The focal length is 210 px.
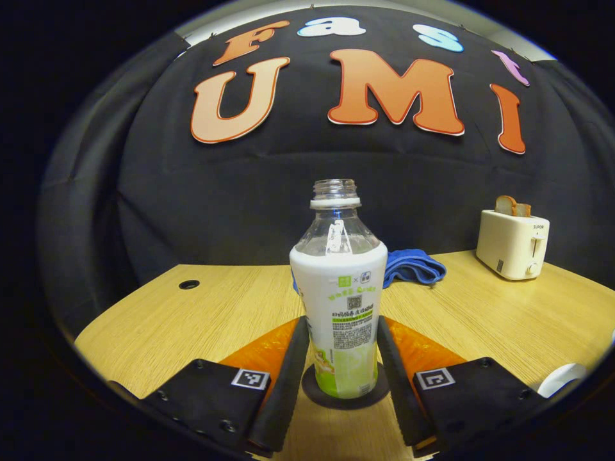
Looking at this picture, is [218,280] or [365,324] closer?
[365,324]

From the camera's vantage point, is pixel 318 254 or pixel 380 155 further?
pixel 380 155

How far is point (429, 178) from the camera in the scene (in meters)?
0.411

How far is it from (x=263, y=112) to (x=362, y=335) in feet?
1.664

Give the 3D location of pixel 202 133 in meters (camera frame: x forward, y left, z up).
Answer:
(0.430, 0.286, 0.283)

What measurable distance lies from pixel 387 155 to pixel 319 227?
0.386 m

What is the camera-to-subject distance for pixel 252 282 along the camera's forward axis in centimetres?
42.3

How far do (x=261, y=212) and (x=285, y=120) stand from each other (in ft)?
0.823

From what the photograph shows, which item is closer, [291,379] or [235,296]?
[291,379]

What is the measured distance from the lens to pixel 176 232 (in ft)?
1.674

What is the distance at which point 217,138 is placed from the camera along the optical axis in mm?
428

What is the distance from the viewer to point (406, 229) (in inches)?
18.18

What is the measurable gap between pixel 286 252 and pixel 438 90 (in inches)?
24.95

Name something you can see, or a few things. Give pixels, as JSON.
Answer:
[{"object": "uncapped water bottle", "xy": [340, 282]}, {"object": "dark round coaster", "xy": [344, 403]}]

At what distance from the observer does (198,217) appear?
0.489m

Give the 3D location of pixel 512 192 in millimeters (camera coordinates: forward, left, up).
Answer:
(384, -630, 145)

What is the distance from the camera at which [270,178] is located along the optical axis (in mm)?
443

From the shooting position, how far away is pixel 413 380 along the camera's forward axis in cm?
5.5
